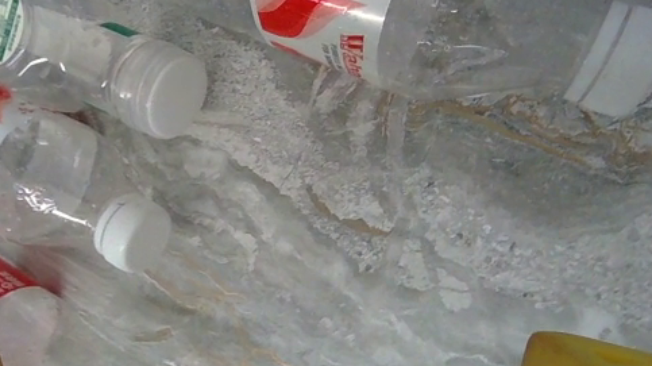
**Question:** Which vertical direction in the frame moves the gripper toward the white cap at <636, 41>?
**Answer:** Up.

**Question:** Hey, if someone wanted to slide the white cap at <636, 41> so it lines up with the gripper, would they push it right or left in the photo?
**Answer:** Left.

